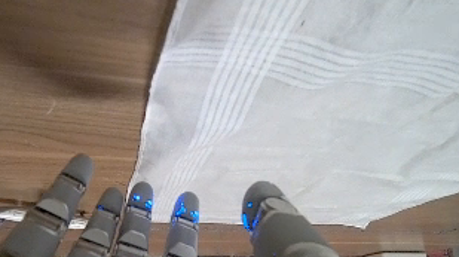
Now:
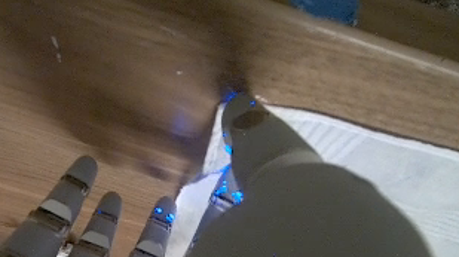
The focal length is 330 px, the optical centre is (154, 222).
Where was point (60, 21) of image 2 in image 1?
out of view
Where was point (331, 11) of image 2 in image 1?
out of view
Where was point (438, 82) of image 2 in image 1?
out of view
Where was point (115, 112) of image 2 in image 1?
[77, 19]
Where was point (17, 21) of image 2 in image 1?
out of view
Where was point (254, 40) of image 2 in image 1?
out of view
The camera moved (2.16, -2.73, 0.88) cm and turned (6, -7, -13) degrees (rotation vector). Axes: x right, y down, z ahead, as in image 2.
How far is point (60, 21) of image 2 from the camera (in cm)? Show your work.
In image 1: out of view, so can't triangulate
Depth ≈ 12.3 cm
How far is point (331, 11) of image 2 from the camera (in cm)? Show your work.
In image 1: out of view, so can't triangulate
Depth ≈ 10.5 cm
